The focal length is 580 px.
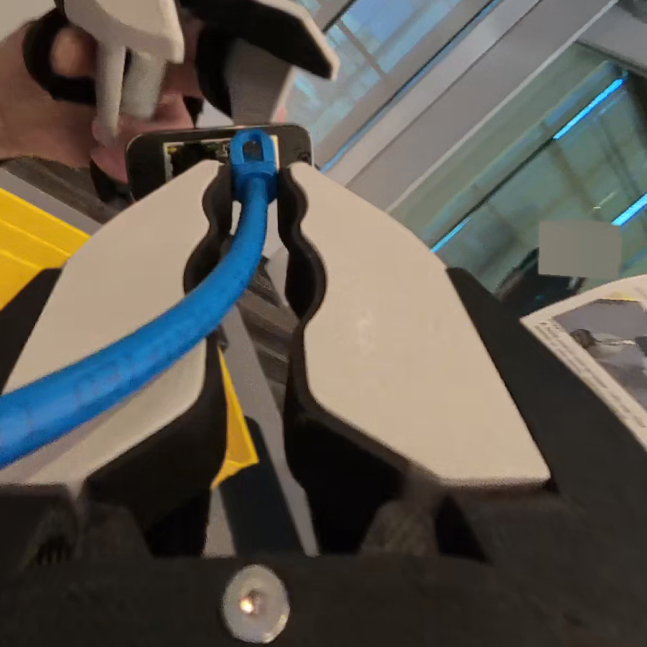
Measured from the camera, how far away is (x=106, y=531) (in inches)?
2.46

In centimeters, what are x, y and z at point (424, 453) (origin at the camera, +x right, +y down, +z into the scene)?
(1.1, 1.4, 7.3)

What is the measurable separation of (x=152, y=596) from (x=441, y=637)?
2.5cm

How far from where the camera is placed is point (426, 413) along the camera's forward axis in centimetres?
7.7

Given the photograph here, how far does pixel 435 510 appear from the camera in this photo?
7.0 centimetres

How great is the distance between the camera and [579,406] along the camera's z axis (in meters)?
0.080

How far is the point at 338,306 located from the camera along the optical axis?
90 millimetres

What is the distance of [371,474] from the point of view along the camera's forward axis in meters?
0.073

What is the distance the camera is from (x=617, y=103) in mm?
4444

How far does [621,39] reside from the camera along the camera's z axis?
316.5 cm

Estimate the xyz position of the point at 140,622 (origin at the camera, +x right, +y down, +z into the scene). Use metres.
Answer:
(-0.016, 0.024, 0.054)

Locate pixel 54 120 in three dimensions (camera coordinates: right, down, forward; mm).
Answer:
(-123, -92, 238)

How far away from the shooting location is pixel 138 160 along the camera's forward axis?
0.142 metres
